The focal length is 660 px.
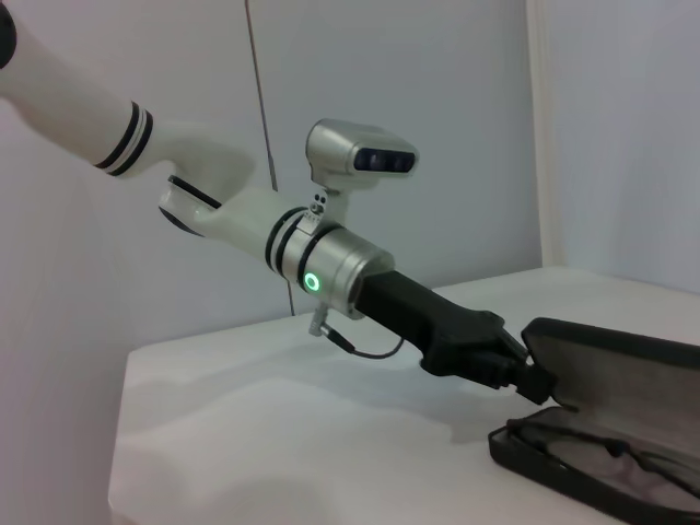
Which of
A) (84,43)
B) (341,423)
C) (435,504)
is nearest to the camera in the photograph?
(435,504)

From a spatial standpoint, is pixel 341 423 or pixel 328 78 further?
pixel 328 78

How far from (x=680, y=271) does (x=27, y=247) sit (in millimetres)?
714

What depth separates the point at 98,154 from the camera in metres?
0.48

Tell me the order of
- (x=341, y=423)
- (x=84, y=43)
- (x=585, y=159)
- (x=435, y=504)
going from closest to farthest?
(x=435, y=504)
(x=341, y=423)
(x=84, y=43)
(x=585, y=159)

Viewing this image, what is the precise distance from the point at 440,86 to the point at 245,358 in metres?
0.43

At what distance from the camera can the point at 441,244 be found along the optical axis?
0.90 metres

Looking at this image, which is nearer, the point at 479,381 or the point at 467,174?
the point at 479,381

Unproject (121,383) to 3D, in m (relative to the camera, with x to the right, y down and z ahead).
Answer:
(-0.278, 0.140, 0.787)

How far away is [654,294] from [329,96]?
440 mm

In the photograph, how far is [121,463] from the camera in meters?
0.49

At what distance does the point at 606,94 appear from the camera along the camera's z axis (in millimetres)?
780

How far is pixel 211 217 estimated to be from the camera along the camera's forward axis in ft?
1.78

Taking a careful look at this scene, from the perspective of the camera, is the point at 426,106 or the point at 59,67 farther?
the point at 426,106

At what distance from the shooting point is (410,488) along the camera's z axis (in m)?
0.41

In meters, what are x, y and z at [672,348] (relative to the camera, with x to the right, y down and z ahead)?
(0.166, 0.044, 0.353)

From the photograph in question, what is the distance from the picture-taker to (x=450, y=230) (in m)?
0.90

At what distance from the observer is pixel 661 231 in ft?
2.45

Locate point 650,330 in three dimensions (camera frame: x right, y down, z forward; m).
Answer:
(0.278, 0.063, 0.635)

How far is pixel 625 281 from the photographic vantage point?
81.6cm

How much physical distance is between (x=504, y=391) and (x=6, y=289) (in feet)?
1.78

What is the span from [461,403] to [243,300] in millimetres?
375

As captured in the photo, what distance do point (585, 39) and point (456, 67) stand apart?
0.16 meters
